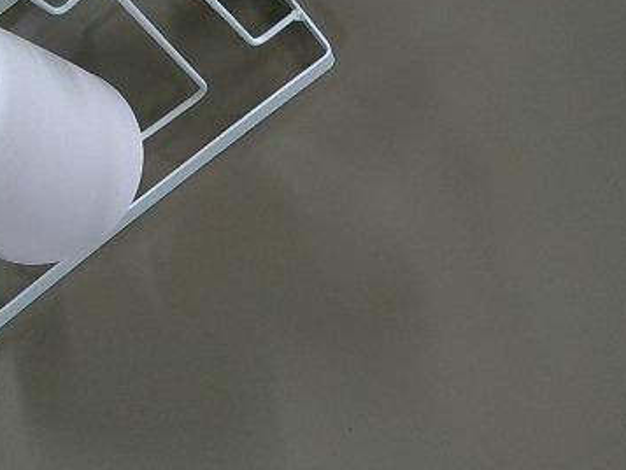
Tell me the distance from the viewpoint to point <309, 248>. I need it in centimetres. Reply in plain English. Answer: Point <309, 248> lies at roughly 37.4 cm from the camera.
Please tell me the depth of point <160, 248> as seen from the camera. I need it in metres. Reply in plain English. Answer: The camera sees point <160, 248> at a depth of 0.384 m.
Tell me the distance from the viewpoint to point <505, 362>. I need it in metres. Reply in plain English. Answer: Relative to the camera, point <505, 362> sits at a depth of 0.355 m.
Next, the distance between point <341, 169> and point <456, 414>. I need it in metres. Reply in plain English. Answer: As the crow flies, point <341, 169> to point <456, 414> is 0.122 m.
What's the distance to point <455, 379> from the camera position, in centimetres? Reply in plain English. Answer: The camera is separated from point <455, 379> by 35.7 cm.
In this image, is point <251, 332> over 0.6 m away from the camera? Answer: No
